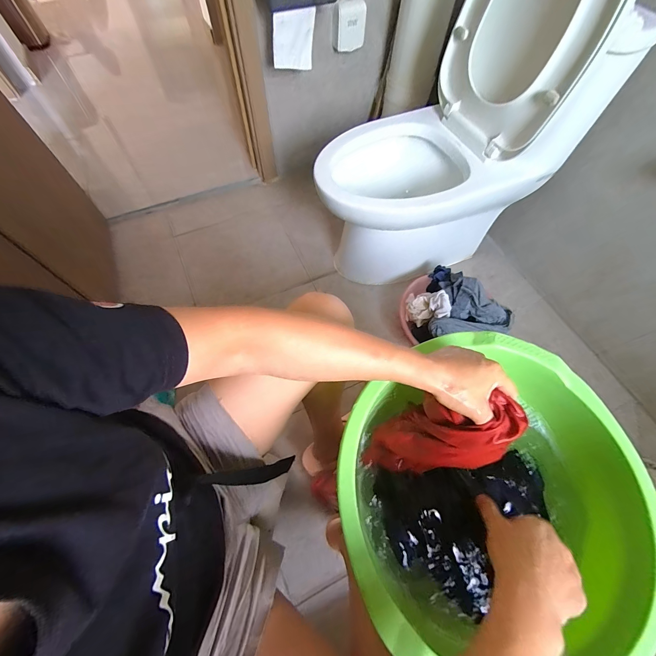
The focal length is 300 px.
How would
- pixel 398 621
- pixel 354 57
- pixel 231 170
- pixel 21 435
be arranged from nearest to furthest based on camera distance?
pixel 21 435 → pixel 398 621 → pixel 354 57 → pixel 231 170

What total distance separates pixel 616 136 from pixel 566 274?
370 mm

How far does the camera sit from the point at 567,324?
96.8 cm

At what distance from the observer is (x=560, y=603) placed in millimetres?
250

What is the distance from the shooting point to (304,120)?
1183 millimetres

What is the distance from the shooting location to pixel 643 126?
26.23 inches

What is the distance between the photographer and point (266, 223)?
114.6 cm

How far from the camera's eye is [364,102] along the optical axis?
46.40 inches

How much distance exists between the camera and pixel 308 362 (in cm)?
30.0

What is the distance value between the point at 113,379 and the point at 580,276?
3.855ft

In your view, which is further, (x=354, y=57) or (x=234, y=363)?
(x=354, y=57)

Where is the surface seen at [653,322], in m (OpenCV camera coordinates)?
(0.882, -0.015, 0.804)

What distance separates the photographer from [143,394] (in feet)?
0.722

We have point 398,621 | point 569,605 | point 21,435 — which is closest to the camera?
point 21,435

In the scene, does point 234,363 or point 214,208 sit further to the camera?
point 214,208

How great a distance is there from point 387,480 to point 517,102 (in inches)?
33.32

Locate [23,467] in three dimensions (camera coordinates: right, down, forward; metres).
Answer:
(-0.166, 0.076, 0.161)

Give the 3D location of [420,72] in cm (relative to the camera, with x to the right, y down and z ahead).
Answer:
(33.2, -91.4, 106.1)

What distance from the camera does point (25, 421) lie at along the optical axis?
0.538 ft

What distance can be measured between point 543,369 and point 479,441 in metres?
0.229

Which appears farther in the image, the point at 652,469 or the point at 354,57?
the point at 354,57

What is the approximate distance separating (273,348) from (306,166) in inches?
48.87

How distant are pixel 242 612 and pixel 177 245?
3.643 ft
